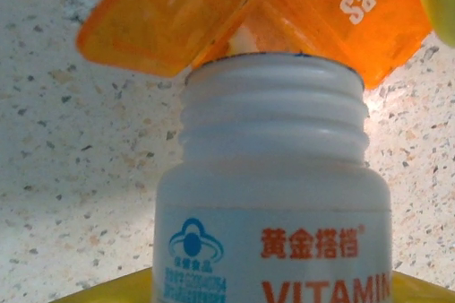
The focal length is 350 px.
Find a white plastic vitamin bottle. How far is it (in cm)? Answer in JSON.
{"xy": [272, 267], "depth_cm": 5.2}
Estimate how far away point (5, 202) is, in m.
0.102
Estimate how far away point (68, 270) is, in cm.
11.7
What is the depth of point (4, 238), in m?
0.107
